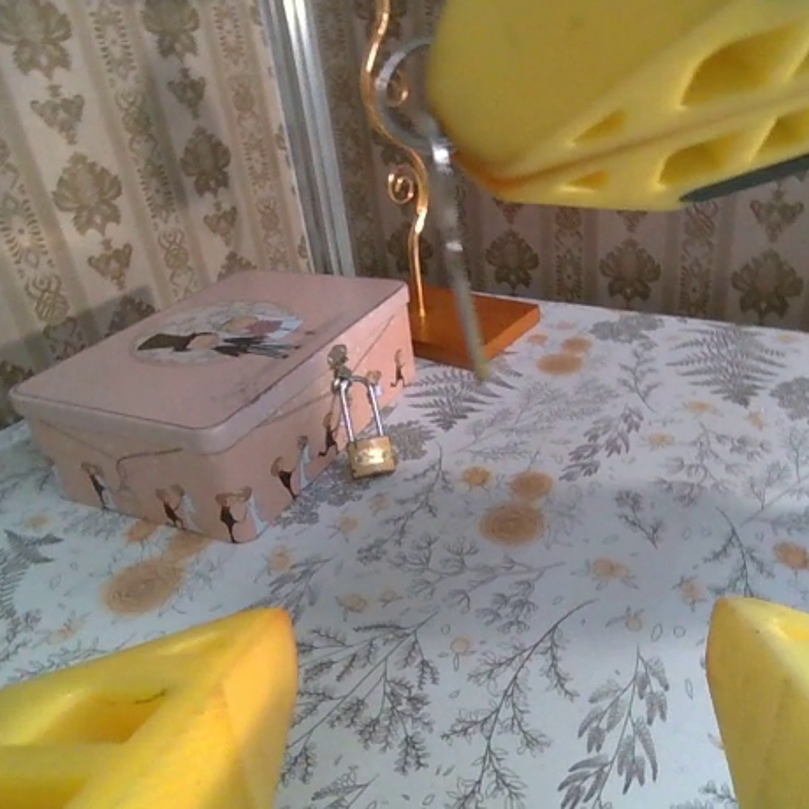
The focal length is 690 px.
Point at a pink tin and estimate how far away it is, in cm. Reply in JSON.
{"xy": [194, 422], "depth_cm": 39.0}
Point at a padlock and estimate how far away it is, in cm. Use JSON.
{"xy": [370, 456], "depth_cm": 47.1}
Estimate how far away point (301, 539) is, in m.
0.43
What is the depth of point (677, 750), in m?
0.29
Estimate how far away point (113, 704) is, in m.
0.07
